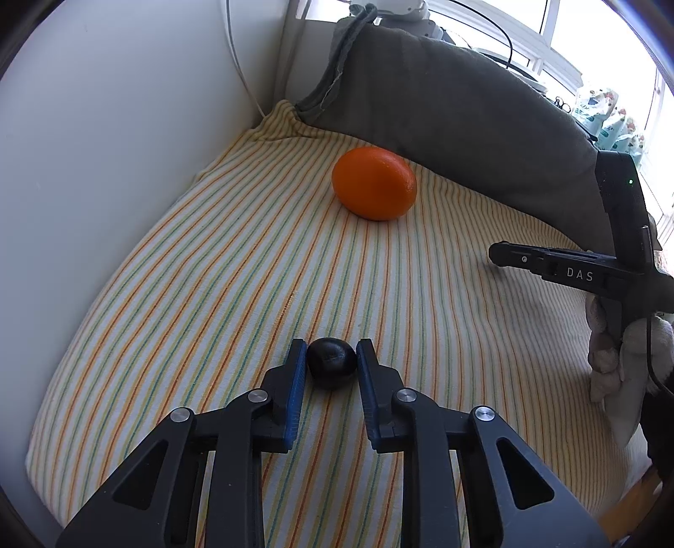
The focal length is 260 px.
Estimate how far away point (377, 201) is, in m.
0.20
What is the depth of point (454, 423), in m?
0.07
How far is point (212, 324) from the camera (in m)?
0.12
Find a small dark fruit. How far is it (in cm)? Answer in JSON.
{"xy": [332, 363], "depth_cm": 10.8}
